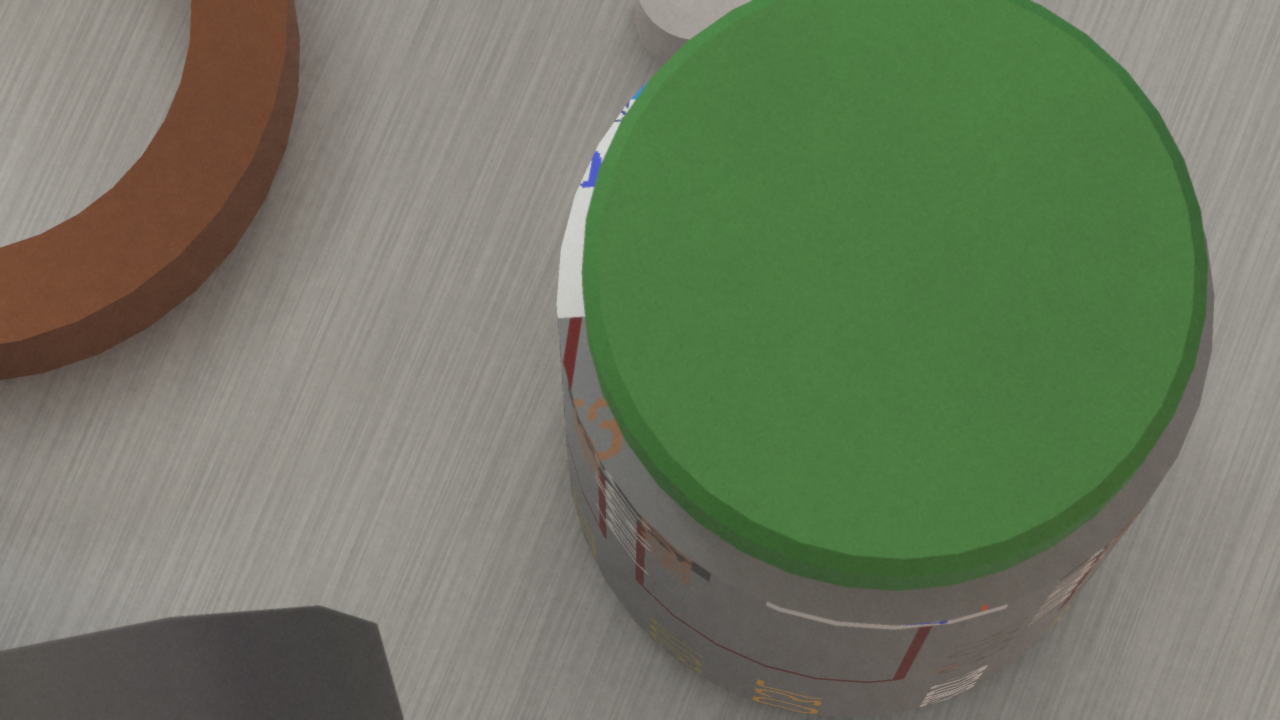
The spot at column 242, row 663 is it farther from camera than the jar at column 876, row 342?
nope
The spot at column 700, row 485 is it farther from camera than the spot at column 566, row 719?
nope
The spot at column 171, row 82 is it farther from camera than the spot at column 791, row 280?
yep
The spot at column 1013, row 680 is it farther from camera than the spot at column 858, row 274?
yep
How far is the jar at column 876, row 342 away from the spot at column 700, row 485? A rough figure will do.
3 centimeters
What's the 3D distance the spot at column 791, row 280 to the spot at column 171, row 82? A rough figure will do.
17 centimeters
